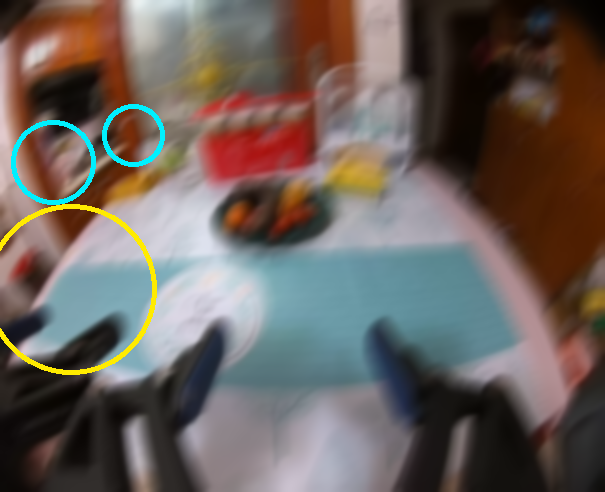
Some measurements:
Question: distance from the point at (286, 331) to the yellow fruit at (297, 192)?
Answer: 29.5 cm

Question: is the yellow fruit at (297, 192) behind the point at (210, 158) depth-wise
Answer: no

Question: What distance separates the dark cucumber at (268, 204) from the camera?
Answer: 45.0 cm

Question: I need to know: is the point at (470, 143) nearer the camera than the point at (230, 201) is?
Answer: no

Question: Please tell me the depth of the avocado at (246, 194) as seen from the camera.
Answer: 49.9 cm

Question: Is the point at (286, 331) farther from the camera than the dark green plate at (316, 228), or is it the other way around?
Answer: the dark green plate at (316, 228)

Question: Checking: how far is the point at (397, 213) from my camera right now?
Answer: 50.5 cm

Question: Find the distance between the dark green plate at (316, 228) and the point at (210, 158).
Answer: 37.1 cm

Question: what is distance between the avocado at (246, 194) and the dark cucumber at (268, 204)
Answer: 8.0 cm

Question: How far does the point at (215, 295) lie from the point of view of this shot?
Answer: 35.9 cm

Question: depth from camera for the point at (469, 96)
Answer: 201.6 cm

